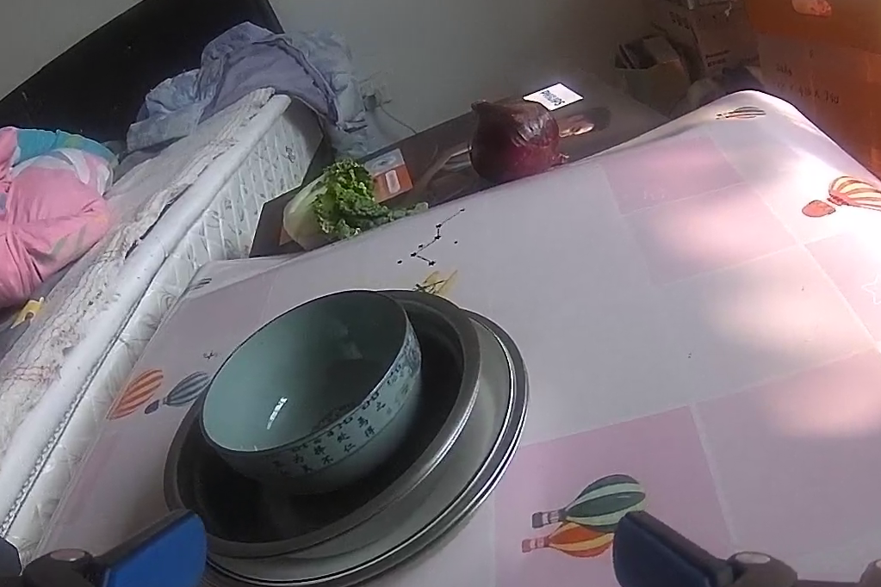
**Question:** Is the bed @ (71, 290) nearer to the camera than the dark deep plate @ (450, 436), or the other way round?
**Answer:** the dark deep plate

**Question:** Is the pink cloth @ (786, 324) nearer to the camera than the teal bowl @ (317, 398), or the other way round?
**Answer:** the pink cloth

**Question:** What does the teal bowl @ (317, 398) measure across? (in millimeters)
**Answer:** 111 mm

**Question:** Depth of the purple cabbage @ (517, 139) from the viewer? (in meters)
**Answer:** 0.624 m

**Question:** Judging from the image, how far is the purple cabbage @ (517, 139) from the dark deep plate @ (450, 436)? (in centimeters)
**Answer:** 46.3 cm

